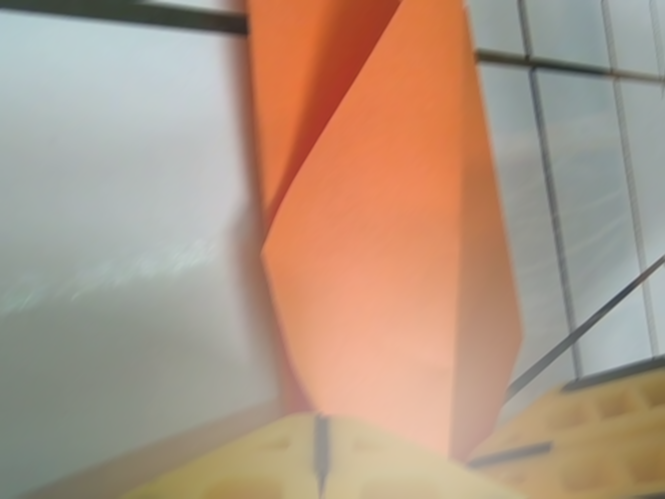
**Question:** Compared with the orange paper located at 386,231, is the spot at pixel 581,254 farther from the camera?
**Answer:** yes

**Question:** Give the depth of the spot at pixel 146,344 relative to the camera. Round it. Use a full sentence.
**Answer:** The spot at pixel 146,344 is at a depth of 0.08 m.

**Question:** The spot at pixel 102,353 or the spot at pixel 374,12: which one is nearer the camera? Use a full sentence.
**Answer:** From the camera's viewpoint, the closer of the spot at pixel 102,353 and the spot at pixel 374,12 is the spot at pixel 102,353.

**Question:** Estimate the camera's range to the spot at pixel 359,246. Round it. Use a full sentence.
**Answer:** Judging by eye, the spot at pixel 359,246 is 0.10 m from the camera.

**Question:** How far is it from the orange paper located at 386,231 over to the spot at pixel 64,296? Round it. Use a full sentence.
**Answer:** The Euclidean distance from the orange paper located at 386,231 to the spot at pixel 64,296 measures 0.06 m.

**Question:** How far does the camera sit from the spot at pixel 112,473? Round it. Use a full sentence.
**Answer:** The camera depth at the spot at pixel 112,473 is 0.08 m.

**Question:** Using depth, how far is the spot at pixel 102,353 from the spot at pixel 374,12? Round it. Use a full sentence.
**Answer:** Between the spot at pixel 102,353 and the spot at pixel 374,12, the distance is 0.09 m.

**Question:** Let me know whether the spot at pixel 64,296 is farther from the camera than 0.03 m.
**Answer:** yes

